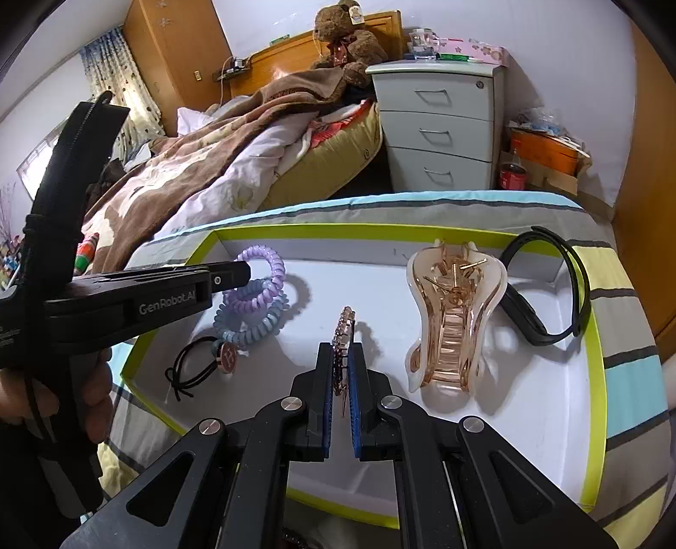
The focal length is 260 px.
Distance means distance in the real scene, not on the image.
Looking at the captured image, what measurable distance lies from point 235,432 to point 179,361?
131mm

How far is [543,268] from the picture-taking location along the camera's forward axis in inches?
5.18

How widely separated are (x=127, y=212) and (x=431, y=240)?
834 mm

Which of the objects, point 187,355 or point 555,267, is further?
point 187,355

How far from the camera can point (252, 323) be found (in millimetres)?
167

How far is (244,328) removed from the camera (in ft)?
0.545

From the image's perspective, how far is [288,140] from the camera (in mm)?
672

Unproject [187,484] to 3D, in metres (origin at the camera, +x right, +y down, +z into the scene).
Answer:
(-0.036, 0.049, 0.039)

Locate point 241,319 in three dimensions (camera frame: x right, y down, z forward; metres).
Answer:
(-0.066, 0.030, 0.170)

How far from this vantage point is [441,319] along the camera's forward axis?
4.07 inches

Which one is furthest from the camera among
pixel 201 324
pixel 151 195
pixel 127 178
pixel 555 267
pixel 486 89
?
pixel 127 178

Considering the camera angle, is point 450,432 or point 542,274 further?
point 542,274

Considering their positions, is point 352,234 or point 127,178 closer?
point 352,234

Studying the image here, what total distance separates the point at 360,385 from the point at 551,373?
0.114 m

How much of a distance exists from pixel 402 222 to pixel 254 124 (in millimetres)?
679

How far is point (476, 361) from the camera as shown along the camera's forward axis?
9.2 centimetres

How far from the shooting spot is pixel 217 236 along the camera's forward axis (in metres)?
0.218

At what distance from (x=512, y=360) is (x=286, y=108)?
2.690 feet

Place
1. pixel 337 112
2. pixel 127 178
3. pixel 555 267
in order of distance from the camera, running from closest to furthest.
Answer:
pixel 555 267, pixel 337 112, pixel 127 178

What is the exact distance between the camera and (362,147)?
0.806 m

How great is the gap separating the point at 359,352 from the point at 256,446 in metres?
0.063

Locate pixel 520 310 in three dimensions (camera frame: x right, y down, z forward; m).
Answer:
(0.100, 0.018, 0.119)

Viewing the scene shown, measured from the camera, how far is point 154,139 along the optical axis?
1812mm
